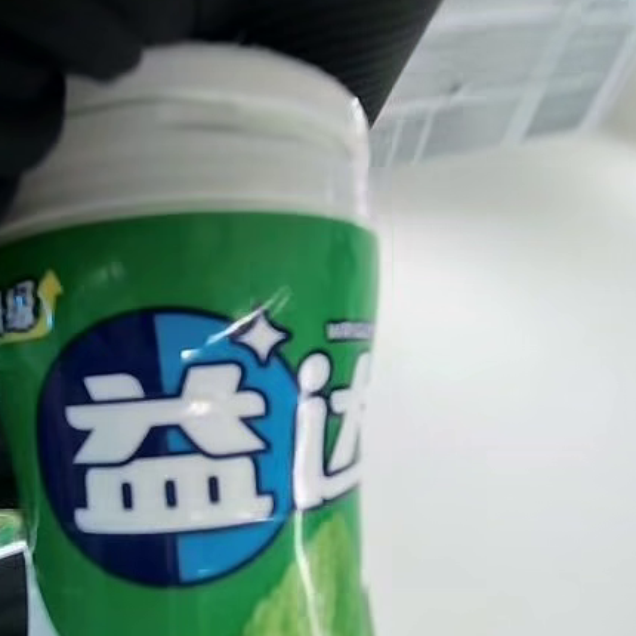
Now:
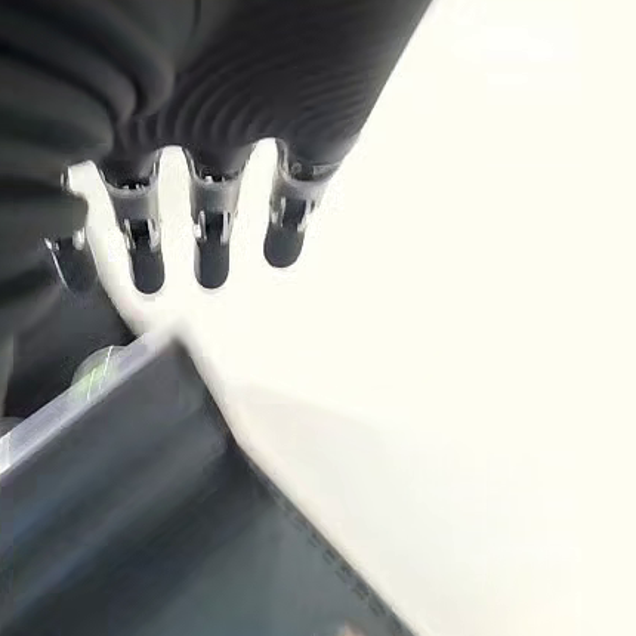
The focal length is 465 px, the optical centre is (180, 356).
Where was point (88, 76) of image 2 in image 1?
on the gripper
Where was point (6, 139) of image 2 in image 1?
on the gripper
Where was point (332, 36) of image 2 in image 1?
on the gripper
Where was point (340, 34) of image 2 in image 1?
on the gripper
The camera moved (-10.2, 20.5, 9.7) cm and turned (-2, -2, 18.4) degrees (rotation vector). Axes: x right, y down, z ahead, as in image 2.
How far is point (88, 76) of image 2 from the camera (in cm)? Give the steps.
In image 1: it moves with the camera, so can't triangulate
Estimated depth ≈ 5.2 cm
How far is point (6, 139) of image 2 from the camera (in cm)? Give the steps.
In image 1: it moves with the camera, so can't triangulate
Estimated depth ≈ 4.9 cm
